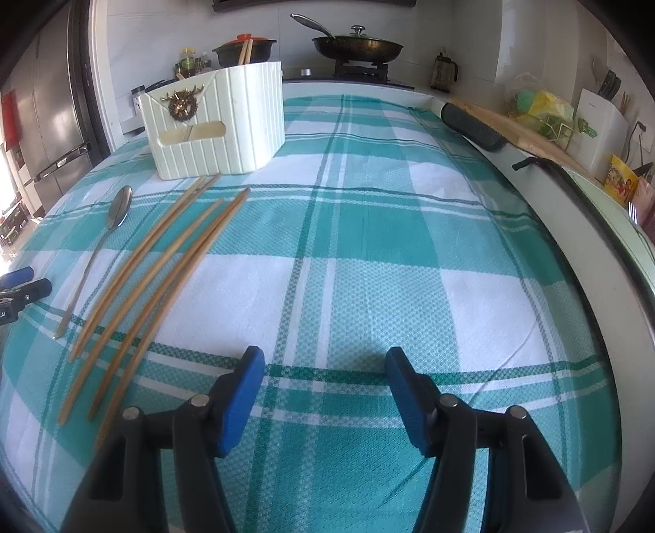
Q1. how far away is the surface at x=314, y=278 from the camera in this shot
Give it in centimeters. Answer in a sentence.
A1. The surface at x=314, y=278 sits about 15.8 cm away.

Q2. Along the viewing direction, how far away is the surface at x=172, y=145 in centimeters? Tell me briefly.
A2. Somewhere near 22.4 cm.

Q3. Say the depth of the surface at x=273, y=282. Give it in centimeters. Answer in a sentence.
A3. I'd estimate 15.6 cm.

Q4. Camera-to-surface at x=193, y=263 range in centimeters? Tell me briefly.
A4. Roughly 16.3 cm from the viewpoint.

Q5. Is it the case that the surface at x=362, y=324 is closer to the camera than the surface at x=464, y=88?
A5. Yes.

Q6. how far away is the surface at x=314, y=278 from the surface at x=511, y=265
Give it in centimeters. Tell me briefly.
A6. approx 16.2 cm

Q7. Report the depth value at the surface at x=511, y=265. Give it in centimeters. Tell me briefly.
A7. Roughly 16.6 cm.

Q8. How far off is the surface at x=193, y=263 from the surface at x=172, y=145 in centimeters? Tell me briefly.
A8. Somewhere around 18.2 cm.

